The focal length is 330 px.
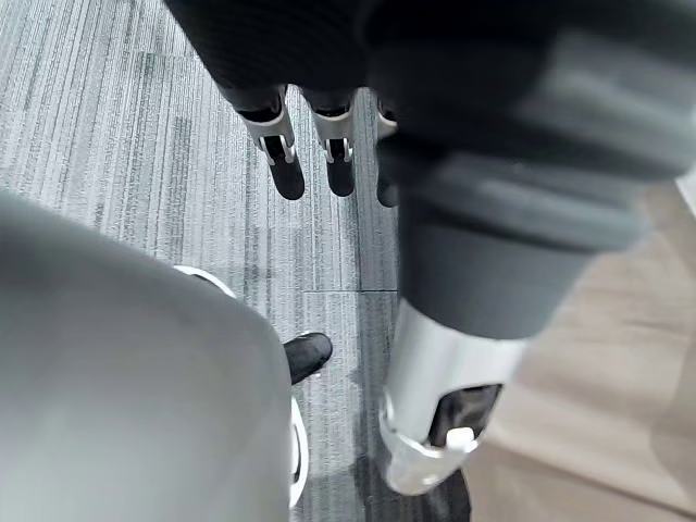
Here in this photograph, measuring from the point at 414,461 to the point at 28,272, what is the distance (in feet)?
0.476

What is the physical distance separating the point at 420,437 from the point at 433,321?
0.101 feet

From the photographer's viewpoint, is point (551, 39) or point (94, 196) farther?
point (94, 196)

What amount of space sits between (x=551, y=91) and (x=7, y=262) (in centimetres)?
16.5

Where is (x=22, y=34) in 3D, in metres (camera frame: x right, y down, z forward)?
(-0.645, -0.455, 0.613)

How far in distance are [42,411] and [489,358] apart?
140 millimetres

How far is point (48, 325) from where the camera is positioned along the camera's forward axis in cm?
11.8

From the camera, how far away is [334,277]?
2.070 ft

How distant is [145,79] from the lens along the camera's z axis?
2.136 feet

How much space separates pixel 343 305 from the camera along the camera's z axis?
0.622 meters

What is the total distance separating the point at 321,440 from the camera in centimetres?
55.6

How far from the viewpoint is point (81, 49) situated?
0.636 m

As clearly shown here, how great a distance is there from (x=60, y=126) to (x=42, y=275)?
67.5 centimetres

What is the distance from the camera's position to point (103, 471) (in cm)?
12.0

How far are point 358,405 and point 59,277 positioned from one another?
0.528 metres

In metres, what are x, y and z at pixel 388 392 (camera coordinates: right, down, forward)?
(0.008, 0.029, 0.078)

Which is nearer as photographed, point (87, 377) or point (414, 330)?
point (414, 330)

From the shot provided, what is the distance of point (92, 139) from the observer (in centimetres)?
59.4

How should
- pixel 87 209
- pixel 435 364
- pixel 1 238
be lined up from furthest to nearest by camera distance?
pixel 87 209 > pixel 1 238 > pixel 435 364

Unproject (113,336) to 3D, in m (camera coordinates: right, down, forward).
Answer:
(-0.101, 0.027, 0.137)

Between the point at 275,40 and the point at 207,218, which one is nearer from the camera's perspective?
the point at 275,40

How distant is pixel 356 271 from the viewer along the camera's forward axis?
0.646 metres

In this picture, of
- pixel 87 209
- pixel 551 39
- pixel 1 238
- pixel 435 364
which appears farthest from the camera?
pixel 87 209
